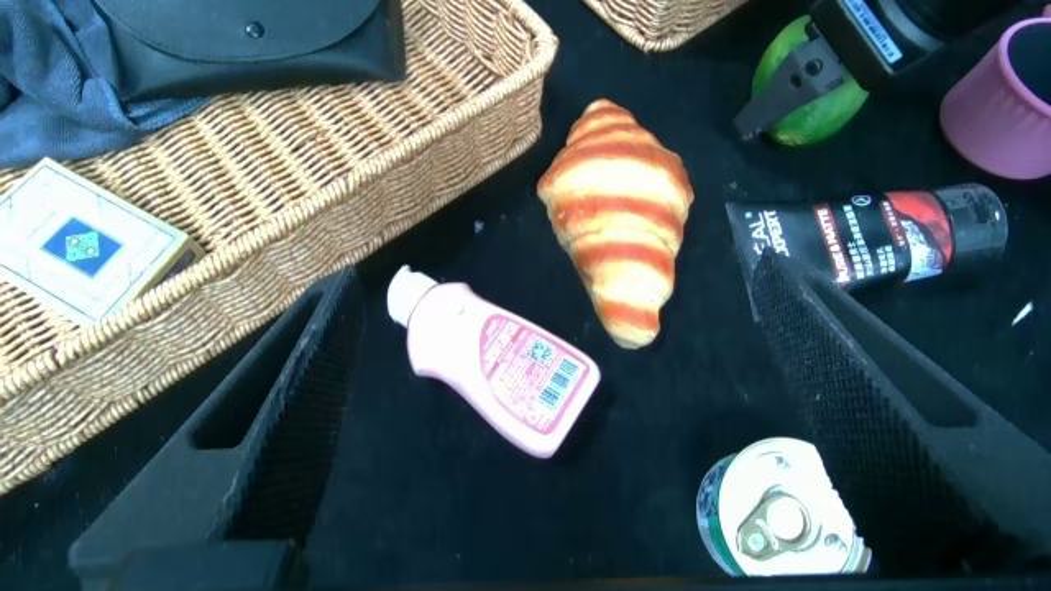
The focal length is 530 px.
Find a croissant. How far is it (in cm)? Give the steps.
Pixel: (614, 191)
Edge pixels: (566, 251), (690, 186)
Apparent size = √((690 − 566)² + (251 − 186)²) = 140 px
Physical size ≈ 7.6 cm
Depth = focal length × physical size ÷ apparent size = 530 × 7.6 ÷ 140 = 28.8 cm
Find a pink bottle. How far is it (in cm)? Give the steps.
Pixel: (513, 368)
Edge pixels: (387, 296), (577, 417)
Apparent size = √((577 − 387)² + (417 − 296)²) = 225 px
Physical size ≈ 11.0 cm
Depth = focal length × physical size ÷ apparent size = 530 × 11.0 ÷ 225 = 25.9 cm
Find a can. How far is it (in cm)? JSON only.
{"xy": [775, 524], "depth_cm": 22.5}
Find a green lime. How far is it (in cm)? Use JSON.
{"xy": [818, 117], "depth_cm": 30.8}
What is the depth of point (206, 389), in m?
0.265
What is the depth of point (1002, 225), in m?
0.273
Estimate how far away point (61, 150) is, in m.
0.295
